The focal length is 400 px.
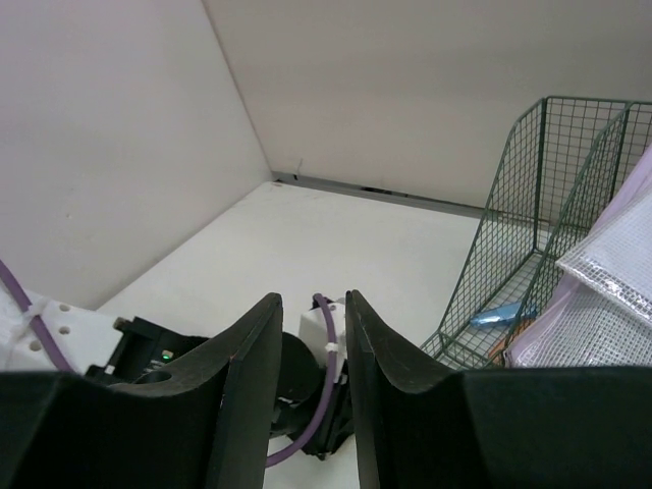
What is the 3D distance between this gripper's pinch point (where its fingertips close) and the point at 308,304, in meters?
0.518

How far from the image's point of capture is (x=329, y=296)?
661 mm

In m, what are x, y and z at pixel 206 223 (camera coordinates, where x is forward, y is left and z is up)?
(0.971, 0.294, 0.058)

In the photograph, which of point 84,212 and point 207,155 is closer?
point 84,212

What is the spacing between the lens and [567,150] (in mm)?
607

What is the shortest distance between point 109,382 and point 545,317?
0.964 feet

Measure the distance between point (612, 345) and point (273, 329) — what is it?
19.8cm

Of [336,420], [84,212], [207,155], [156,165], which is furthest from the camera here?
[207,155]

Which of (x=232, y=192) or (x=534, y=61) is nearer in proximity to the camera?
(x=534, y=61)

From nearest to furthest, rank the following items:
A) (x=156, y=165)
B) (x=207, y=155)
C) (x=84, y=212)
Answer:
(x=84, y=212), (x=156, y=165), (x=207, y=155)

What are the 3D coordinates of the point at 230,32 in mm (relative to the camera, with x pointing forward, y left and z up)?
(854, 208, 461)

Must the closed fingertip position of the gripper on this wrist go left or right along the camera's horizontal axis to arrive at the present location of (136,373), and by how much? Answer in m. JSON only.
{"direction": "left", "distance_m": 0.137}

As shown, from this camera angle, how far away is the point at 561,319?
240 mm

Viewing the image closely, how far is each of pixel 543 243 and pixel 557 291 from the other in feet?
1.372

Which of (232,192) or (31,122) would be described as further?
(232,192)

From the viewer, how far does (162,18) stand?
787 millimetres

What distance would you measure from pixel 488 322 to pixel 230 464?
1.677 ft

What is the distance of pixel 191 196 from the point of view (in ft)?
3.034

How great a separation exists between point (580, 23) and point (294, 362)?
0.543m

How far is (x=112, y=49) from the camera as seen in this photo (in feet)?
2.404

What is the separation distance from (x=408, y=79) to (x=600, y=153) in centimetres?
33.4

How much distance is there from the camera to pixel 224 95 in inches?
36.60

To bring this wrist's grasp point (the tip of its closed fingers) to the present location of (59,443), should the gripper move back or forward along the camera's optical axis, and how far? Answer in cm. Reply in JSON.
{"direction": "back", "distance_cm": 11.6}

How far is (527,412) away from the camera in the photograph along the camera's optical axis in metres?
0.031

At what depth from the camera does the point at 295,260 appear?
30.03 inches

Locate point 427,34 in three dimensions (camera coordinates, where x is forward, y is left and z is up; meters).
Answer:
(0.623, -0.155, 0.333)

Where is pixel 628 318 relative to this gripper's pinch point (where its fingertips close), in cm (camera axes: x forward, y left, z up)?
(8.0, -17.8, -2.2)
